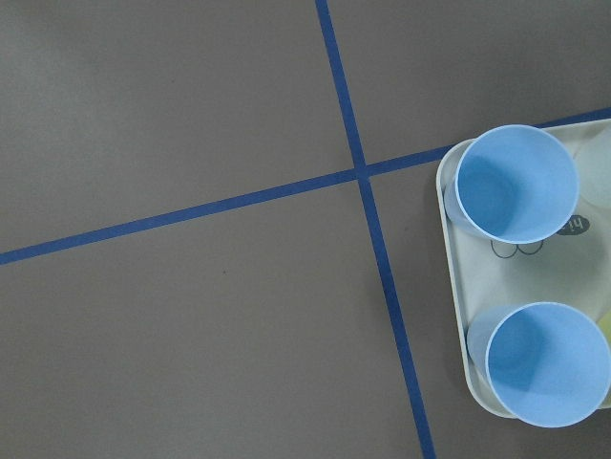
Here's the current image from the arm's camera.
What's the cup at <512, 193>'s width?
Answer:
Roughly 0.086 meters.
